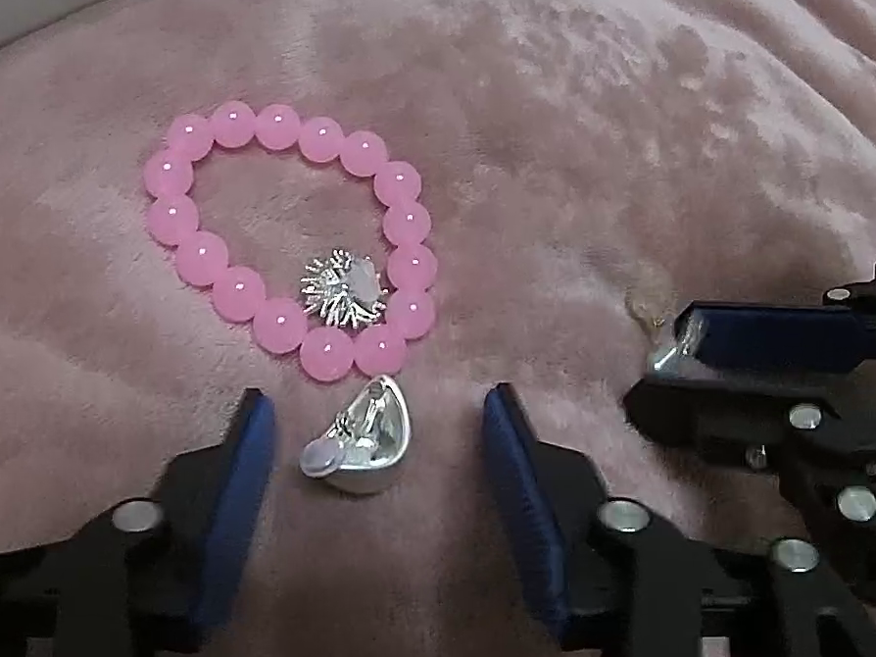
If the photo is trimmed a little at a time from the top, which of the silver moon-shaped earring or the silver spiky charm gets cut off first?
The silver spiky charm
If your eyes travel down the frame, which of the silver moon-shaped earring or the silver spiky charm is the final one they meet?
The silver moon-shaped earring
